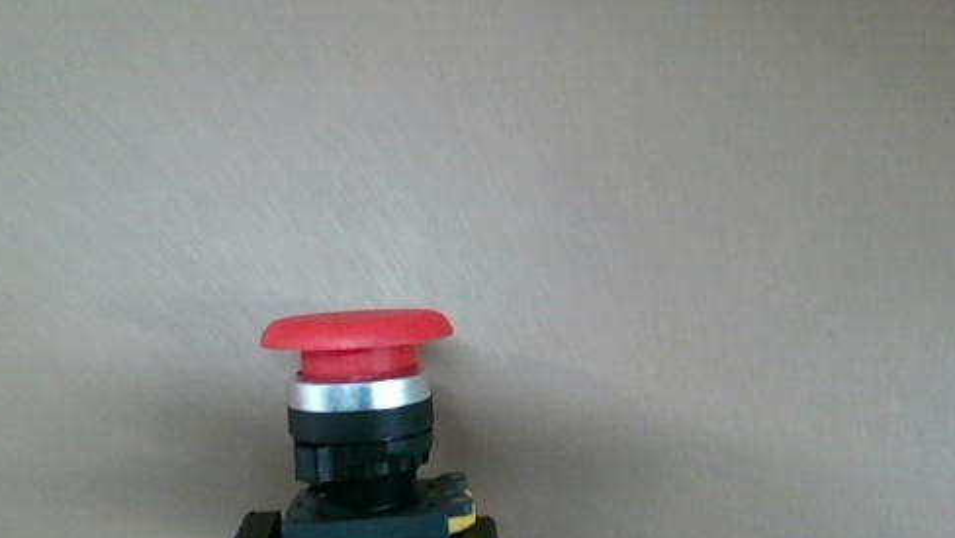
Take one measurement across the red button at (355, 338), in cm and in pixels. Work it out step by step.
Real size ~ 1.3 cm
Edge pixels: (354, 312), (359, 381)
Size in pixels = sqrt((359 - 354)**2 + (381 - 312)**2) = 69 px
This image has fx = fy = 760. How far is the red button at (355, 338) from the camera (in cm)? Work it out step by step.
Distance from the camera = focal length * real size / size in pixels = 760 * 1.3 / 69 = 14.3 cm
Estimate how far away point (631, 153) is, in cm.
19.5
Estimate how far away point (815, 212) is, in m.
0.195
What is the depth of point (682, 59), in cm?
19.8
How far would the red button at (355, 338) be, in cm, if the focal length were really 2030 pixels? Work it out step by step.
Distance from the camera = focal length * real size / size in pixels = 2030 * 1.3 / 69 = 38.2 cm
